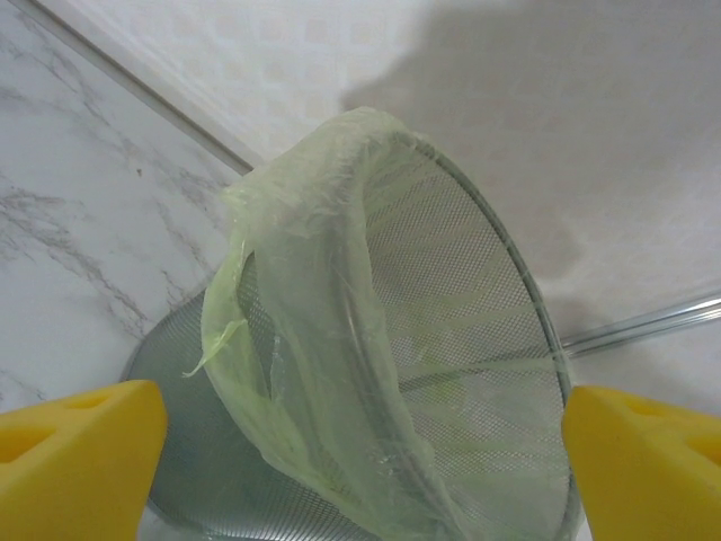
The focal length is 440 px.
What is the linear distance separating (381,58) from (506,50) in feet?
0.427

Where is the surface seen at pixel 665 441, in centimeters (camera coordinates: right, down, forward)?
(4.7, 2.7, 6.7)

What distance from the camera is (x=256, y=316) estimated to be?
0.731ft

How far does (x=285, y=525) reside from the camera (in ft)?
0.867

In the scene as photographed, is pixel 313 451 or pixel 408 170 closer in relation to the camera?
pixel 313 451

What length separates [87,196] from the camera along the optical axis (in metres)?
0.407

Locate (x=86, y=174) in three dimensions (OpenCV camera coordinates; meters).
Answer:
(-0.259, -0.090, 0.414)

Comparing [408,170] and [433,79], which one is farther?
[433,79]

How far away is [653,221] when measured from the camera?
0.625 m

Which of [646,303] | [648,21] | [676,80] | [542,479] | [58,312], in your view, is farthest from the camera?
[646,303]

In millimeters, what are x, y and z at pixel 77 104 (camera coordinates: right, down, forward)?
(-280, -163, 434)

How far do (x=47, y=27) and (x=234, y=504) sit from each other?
1.619 ft

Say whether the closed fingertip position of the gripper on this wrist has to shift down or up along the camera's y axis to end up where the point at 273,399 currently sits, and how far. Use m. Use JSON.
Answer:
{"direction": "down", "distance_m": 0.027}

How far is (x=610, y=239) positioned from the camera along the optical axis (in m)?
0.662

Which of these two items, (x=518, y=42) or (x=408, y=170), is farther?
(x=518, y=42)

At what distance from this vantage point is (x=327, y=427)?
0.563ft

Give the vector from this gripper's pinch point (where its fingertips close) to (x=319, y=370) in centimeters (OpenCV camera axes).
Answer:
(-1.6, 0.9, 7.1)

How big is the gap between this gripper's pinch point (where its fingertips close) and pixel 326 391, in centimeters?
7.4

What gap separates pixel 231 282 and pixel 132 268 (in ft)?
0.712

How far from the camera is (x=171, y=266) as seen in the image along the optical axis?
0.446 m

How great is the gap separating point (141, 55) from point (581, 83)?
49.0 cm

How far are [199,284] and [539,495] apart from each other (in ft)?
1.181

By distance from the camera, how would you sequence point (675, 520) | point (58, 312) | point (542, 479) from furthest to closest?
1. point (58, 312)
2. point (542, 479)
3. point (675, 520)

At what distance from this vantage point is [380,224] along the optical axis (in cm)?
37.4

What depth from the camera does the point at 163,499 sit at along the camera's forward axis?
329 mm

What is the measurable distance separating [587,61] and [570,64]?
0.016 m

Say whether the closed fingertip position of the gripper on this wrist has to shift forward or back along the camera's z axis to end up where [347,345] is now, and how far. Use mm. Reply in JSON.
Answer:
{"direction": "forward", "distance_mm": 72}
